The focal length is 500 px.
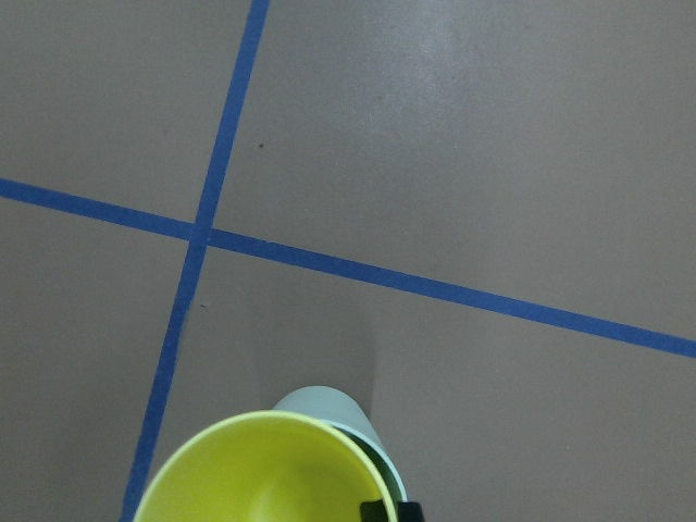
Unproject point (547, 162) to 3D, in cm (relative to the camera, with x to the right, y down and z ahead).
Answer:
(11.8, -5.7, 29.7)

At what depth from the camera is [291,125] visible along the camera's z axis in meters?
0.288

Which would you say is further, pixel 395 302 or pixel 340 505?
pixel 395 302

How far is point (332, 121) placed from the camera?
28.9cm

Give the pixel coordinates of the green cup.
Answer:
(326, 409)

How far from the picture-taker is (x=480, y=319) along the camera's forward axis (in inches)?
11.48

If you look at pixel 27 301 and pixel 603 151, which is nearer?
pixel 27 301

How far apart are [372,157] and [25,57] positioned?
0.663ft

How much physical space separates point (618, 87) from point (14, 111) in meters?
0.349

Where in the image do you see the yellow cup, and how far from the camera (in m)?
[261, 474], 0.187 m

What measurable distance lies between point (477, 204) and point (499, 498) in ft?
0.560

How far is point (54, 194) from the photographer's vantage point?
0.911ft

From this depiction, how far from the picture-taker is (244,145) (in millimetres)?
285

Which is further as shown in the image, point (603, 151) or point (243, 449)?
point (603, 151)

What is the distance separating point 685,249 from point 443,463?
0.635 feet

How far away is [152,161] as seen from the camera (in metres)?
0.282

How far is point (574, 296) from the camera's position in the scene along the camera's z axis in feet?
0.970

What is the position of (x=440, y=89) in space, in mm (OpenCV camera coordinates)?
(54, -99, 294)

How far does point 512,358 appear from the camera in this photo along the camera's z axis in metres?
0.292
